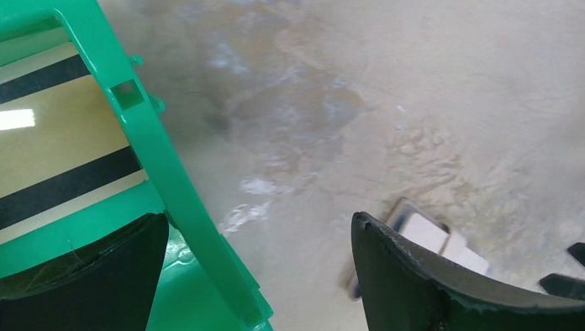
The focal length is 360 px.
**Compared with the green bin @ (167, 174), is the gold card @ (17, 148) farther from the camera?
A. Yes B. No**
A

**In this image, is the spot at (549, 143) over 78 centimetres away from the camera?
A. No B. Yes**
A

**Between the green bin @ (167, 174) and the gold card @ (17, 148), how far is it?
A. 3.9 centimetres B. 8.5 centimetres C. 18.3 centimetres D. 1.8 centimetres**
B

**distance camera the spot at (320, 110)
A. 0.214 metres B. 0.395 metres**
A

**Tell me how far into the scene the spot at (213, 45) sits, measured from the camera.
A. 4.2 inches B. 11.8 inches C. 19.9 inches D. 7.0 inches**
D

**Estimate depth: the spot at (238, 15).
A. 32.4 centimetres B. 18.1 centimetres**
B

